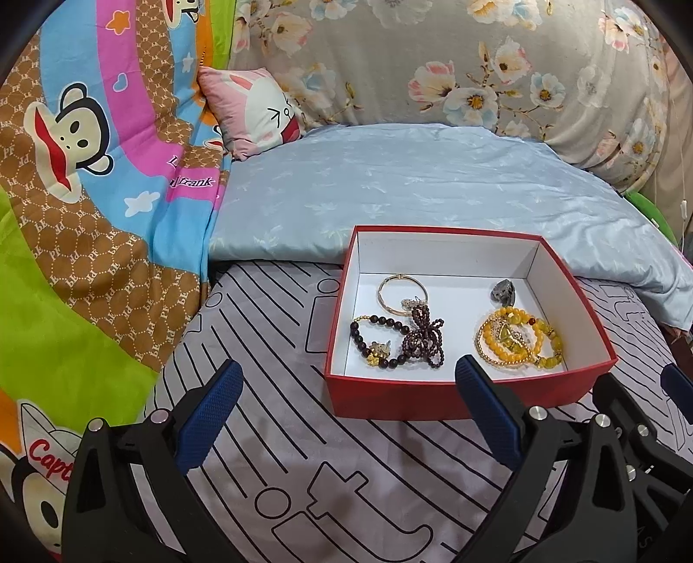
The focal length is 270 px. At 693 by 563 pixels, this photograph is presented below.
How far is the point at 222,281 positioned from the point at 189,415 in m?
0.291

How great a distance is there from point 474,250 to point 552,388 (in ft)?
0.599

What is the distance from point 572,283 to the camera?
19.5cm

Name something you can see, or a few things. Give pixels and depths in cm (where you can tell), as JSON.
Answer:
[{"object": "grey sheet", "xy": [303, 477], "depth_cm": 15.0}, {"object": "bright cartoon-monkey blanket", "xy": [87, 173]}, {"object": "pale blue quilt", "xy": [390, 182], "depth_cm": 45.8}]

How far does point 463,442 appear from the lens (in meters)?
0.159

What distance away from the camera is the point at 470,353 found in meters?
0.222

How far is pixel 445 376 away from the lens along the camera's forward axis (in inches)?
8.16

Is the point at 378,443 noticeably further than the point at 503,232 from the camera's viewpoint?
No

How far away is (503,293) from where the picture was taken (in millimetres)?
258

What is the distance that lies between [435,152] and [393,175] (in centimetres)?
27.8

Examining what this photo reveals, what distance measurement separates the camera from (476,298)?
275 millimetres

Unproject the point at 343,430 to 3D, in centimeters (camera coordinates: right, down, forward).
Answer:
(-0.2, 11.2, 17.9)

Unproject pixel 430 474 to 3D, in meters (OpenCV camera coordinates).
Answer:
(0.059, 0.135, 0.145)

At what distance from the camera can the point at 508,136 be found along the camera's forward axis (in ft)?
2.707

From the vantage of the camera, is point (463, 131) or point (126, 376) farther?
point (463, 131)

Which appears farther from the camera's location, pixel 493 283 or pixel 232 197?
pixel 232 197

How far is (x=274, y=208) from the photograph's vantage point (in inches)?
15.47

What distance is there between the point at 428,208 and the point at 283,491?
1.255 ft
